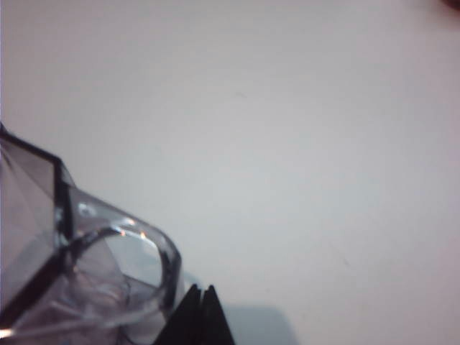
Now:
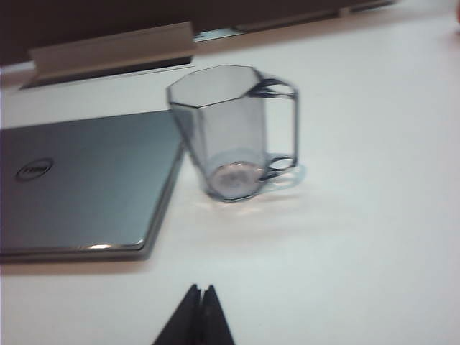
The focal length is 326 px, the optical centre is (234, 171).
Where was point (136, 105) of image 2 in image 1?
out of view
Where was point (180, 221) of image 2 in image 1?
out of view
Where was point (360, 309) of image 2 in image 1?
out of view
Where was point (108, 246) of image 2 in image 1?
out of view
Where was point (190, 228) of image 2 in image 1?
out of view
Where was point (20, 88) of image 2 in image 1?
out of view
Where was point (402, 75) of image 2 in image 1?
[362, 63]
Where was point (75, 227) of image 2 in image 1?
out of view
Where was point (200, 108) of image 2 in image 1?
out of view
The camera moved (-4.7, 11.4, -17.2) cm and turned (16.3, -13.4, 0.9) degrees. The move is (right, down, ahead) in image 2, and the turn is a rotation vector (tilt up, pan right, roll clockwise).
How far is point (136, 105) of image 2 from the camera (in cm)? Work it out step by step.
Same point in image 1: out of view, so can't triangulate
Depth by eye: about 51.9 cm
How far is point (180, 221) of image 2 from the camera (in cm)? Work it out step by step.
Same point in image 1: out of view, so can't triangulate
Depth by eye: about 29.4 cm
